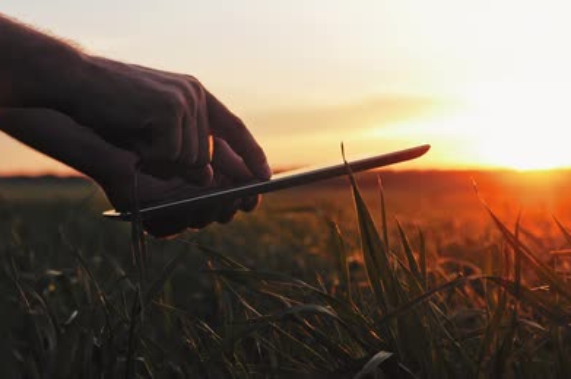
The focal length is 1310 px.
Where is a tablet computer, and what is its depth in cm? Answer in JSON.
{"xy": [273, 182], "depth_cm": 91.1}
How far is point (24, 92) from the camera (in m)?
0.770
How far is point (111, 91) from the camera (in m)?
0.820
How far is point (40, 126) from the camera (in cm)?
109.0
